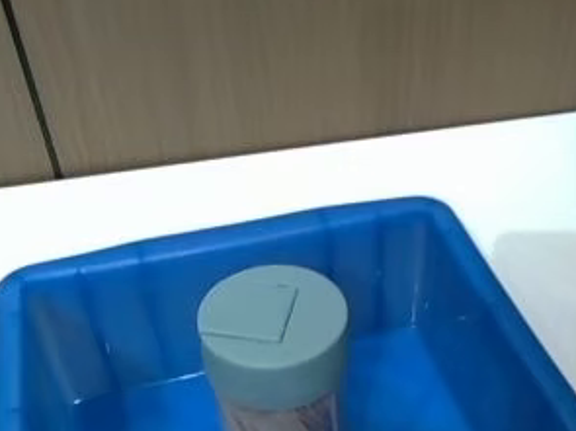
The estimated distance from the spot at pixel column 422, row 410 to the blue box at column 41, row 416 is 0.148 m.
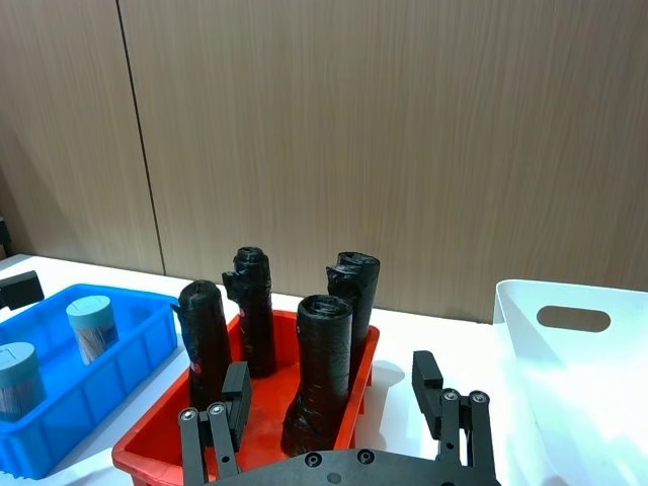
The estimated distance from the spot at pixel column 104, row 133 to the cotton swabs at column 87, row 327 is 0.371 m.
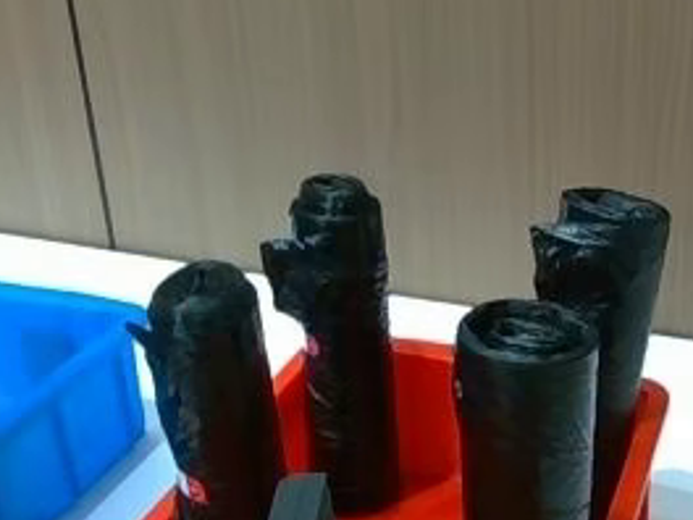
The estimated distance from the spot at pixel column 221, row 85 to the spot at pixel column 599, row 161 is 0.257 m.
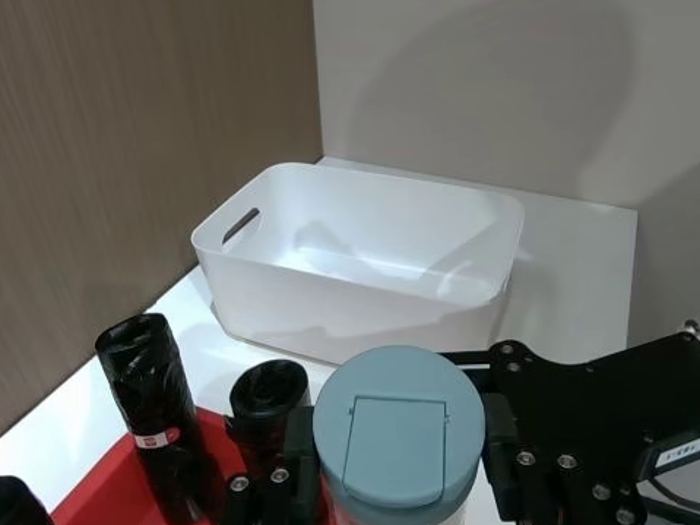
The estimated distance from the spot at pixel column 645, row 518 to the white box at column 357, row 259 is 0.538 m.
